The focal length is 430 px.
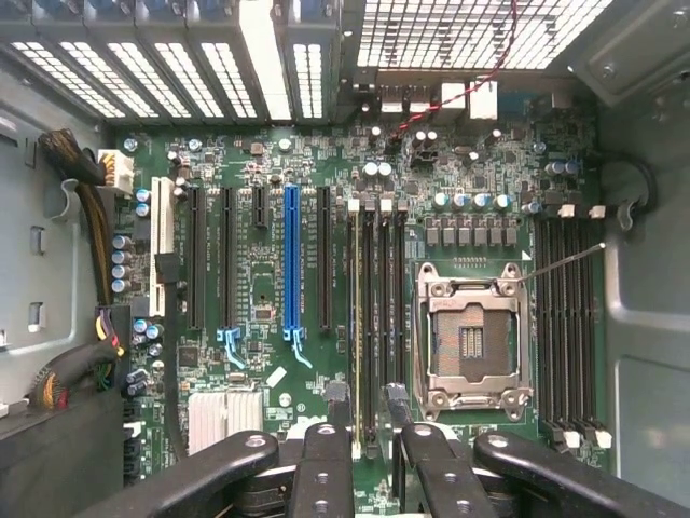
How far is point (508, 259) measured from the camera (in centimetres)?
28.3

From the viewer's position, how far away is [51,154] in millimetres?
211

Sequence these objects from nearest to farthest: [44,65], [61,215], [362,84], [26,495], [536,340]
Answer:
[26,495], [44,65], [61,215], [362,84], [536,340]

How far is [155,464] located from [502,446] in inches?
9.75

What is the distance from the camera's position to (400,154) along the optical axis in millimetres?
284

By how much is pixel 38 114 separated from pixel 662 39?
0.302m

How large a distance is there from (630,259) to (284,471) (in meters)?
0.269

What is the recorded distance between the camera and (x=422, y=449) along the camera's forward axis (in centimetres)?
10.0

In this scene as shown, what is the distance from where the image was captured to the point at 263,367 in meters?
0.274

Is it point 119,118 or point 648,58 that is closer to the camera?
point 648,58

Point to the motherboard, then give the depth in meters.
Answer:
(260, 271), 0.277 meters

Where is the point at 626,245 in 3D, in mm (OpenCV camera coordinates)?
(183, -12, 272)

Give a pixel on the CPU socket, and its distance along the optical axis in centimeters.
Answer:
[472, 340], 27.8 centimeters

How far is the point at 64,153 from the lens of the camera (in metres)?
0.210

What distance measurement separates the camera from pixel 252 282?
277 millimetres

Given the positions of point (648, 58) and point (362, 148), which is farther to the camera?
point (362, 148)

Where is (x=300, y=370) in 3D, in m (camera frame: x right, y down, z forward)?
(-0.028, 0.069, 0.275)

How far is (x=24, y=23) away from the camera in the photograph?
17.1 cm

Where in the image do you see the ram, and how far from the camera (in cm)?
(356, 325), 27.4 cm
